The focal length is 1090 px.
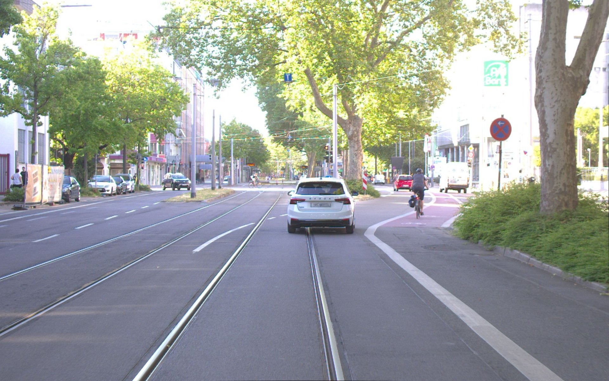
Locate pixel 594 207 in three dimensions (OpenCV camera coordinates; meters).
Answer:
(5.55, 0.40, 20.66)

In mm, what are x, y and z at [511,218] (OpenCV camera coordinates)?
(4341, 668, 22619)

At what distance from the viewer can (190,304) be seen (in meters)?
12.3

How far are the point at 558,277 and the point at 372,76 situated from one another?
149 feet

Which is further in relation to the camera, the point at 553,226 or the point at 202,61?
the point at 202,61

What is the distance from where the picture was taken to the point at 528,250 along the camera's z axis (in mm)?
20113

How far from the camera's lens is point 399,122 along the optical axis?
7959 centimetres

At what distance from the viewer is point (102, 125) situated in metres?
73.0

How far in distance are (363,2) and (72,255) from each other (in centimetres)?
5032

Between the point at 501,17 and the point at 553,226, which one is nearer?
the point at 553,226

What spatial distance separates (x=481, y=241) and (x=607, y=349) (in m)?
15.6

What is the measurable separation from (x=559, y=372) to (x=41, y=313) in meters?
5.80

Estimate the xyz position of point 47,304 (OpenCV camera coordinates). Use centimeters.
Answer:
(-291, 134, 1241)

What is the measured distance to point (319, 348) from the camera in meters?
9.49

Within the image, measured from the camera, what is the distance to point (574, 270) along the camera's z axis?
54.6 ft

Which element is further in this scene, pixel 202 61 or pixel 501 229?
pixel 202 61

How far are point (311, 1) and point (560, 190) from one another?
44.9 metres

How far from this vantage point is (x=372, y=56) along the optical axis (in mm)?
65882

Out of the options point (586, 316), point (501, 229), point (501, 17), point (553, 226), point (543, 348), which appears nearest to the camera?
point (543, 348)

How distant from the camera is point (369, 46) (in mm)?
66613

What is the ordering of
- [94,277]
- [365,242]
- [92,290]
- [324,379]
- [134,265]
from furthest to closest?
1. [365,242]
2. [134,265]
3. [94,277]
4. [92,290]
5. [324,379]

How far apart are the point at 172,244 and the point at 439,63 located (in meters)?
43.8

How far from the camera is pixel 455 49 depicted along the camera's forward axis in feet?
217
